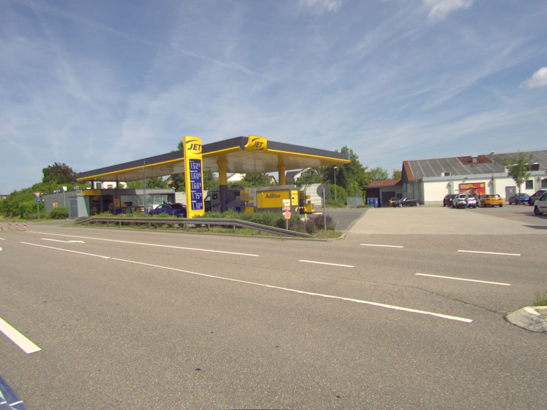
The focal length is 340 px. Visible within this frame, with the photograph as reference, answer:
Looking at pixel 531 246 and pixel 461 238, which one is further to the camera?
pixel 461 238

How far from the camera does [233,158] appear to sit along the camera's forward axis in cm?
2744

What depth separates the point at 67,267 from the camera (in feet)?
28.0

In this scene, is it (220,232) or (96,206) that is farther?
(96,206)

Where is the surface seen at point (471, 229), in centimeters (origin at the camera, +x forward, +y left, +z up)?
(1660, -939, -112)

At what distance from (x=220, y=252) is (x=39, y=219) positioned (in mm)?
40855

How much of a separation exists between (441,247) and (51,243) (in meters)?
16.2

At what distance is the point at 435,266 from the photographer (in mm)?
7795

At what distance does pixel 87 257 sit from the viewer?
10.3 m

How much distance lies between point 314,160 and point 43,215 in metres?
35.6

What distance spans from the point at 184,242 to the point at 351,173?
61.3 m

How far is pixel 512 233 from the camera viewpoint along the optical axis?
1437cm

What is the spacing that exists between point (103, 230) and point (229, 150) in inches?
439

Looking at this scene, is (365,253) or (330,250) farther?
(330,250)

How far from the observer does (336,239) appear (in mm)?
13526

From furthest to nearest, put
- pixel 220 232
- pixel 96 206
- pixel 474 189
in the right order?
1. pixel 474 189
2. pixel 96 206
3. pixel 220 232

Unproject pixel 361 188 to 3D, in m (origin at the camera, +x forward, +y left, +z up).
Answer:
(79.06, -20.15, 3.70)

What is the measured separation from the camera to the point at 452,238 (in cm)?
1331

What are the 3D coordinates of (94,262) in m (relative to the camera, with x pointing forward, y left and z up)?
(9.33, 5.01, -1.57)

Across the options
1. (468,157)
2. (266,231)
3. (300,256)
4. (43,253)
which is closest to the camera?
(300,256)

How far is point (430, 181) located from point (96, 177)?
48006mm

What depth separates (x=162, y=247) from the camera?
12795 mm

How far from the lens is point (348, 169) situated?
203ft
